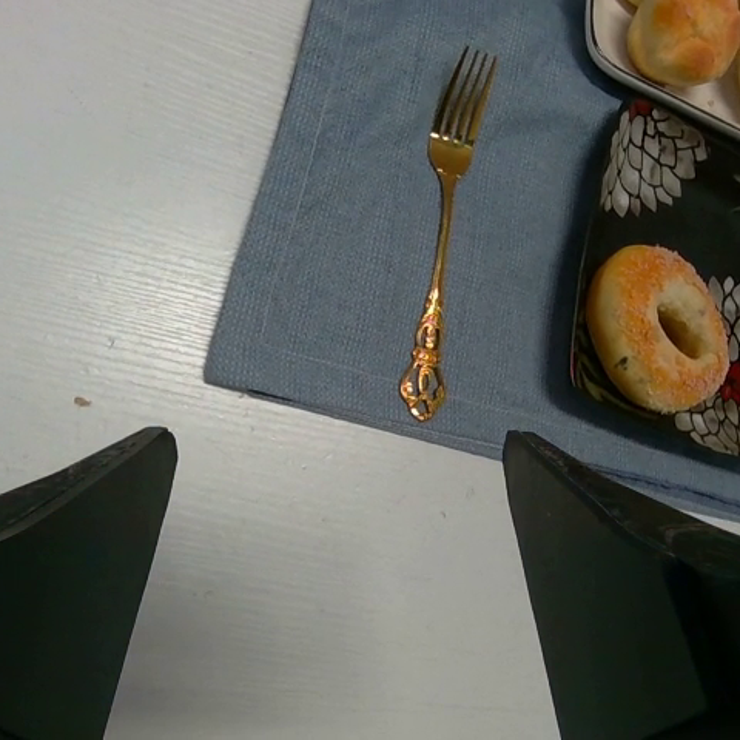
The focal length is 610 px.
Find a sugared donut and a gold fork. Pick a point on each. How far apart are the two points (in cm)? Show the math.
Sugared donut: pixel (652, 315), depth ≈ 32.1 cm
Gold fork: pixel (464, 100), depth ≈ 33.9 cm
Gap in the image plane ≈ 15.6 cm
Depth gap = 33.9 - 32.1 = 1.8 cm
Straight-line distance = √(gap in the image plane² + depth gap²) = √(15.6² + 1.8²) = 15.7 cm
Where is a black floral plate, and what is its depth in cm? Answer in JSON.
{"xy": [683, 191], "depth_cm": 38.7}
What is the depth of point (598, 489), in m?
0.102
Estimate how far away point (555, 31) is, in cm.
36.5
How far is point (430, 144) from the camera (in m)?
0.334
